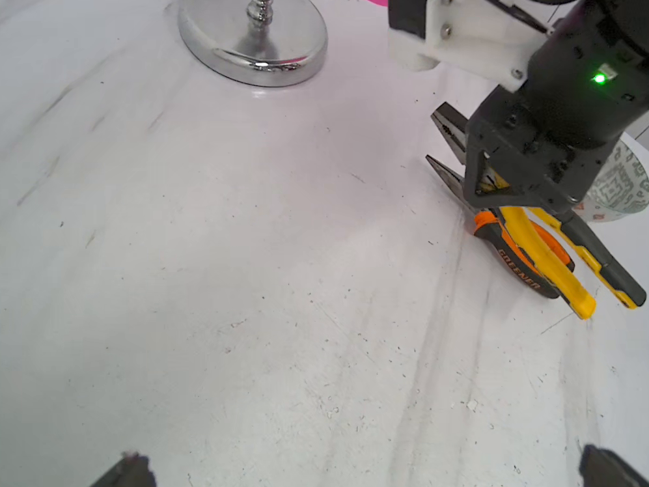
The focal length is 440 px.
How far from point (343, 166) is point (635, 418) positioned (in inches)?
12.22

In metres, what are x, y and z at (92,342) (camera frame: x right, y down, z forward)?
(-0.137, 0.054, 0.275)

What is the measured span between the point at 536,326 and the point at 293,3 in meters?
0.385

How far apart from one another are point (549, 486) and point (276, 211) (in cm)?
27.0

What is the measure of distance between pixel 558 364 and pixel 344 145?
0.254m

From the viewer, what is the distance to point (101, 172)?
12.99 inches

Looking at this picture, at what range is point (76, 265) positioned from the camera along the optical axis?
29.4 cm

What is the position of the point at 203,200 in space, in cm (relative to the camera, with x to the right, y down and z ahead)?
(-9.0, -3.2, 34.0)

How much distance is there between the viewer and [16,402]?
25.2cm

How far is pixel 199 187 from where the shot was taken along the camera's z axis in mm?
345

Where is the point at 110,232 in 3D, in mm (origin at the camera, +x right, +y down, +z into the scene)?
(-144, -8, 310)

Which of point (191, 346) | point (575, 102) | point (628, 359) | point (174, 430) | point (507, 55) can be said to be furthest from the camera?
point (628, 359)

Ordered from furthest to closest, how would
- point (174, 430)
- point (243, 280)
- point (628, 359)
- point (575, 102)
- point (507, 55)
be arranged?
point (628, 359)
point (243, 280)
point (174, 430)
point (507, 55)
point (575, 102)

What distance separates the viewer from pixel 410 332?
33.0 cm

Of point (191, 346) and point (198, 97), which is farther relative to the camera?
point (198, 97)

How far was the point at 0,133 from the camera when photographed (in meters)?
0.326

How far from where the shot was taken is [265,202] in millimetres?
353

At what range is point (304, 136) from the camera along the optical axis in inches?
15.69

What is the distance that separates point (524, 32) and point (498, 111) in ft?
0.123

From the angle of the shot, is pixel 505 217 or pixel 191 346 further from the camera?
pixel 505 217

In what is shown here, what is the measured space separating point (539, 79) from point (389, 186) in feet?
0.661

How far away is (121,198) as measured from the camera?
324 mm

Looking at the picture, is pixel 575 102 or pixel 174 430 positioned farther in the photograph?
pixel 174 430
